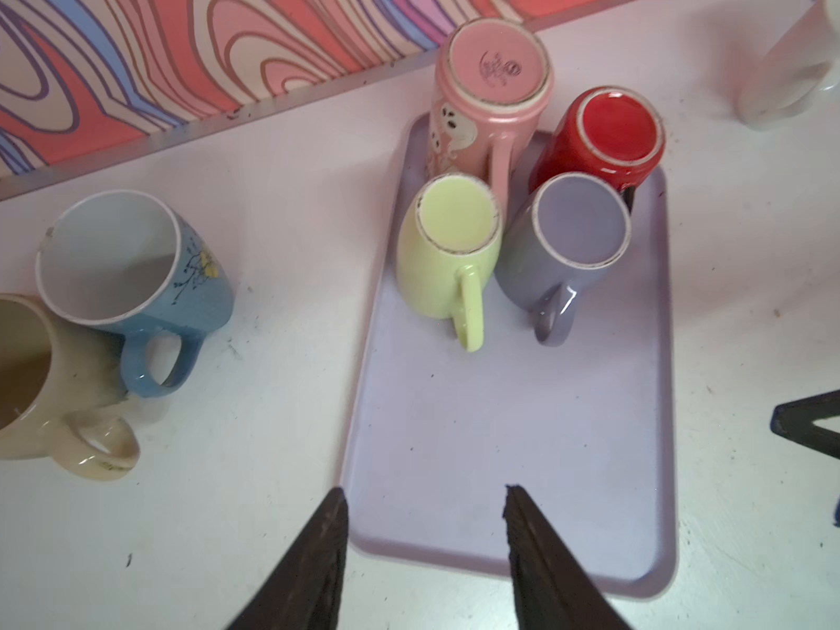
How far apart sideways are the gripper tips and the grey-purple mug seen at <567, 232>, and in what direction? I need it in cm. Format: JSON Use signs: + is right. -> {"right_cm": 10.5}
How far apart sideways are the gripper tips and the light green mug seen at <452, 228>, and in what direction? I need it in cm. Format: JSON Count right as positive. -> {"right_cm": 2.0}
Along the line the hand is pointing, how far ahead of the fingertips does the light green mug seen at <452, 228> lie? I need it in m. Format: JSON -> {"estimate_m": 0.164}
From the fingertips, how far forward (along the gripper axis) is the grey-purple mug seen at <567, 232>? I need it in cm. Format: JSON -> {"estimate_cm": 18.7}
